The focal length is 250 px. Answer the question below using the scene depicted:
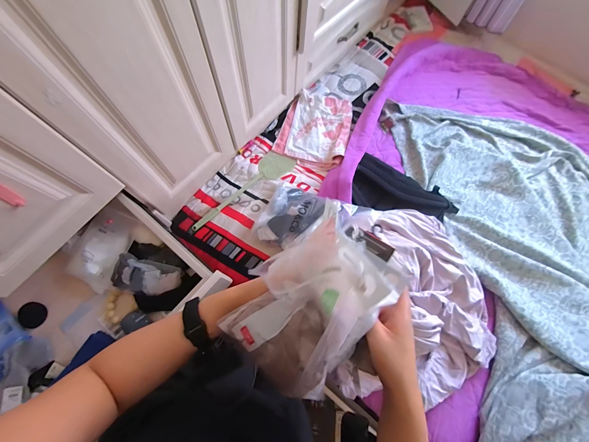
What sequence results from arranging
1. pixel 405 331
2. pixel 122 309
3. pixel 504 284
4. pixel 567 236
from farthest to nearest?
1. pixel 567 236
2. pixel 504 284
3. pixel 122 309
4. pixel 405 331

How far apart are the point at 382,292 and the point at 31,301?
917 mm

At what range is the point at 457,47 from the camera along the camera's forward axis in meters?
1.227

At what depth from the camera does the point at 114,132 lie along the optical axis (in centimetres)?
57.1

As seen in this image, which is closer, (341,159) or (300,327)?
(300,327)

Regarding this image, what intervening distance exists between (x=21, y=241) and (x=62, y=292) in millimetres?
237

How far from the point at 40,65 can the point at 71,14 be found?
0.092 meters

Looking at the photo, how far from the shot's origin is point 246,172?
1.017 m

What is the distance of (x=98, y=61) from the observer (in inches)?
18.19

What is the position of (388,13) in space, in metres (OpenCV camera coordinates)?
(0.482, -1.068, 1.302)

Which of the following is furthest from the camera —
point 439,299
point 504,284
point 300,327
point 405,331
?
point 504,284

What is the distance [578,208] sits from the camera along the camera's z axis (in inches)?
39.82

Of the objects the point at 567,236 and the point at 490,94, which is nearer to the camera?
the point at 567,236

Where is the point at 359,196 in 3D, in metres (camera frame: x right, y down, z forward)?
(0.258, -0.095, 1.002)

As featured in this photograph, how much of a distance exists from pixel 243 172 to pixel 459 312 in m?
0.906

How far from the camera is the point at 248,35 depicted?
2.217 feet

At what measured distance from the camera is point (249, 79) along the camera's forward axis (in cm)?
78.7

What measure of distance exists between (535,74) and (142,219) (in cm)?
180.6

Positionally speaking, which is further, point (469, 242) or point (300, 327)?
point (469, 242)

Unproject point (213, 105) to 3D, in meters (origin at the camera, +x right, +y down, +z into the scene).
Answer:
(-0.239, -0.342, 0.748)

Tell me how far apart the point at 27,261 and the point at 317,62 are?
3.658 feet

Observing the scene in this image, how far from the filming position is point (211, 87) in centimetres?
70.0

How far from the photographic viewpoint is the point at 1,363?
0.627m
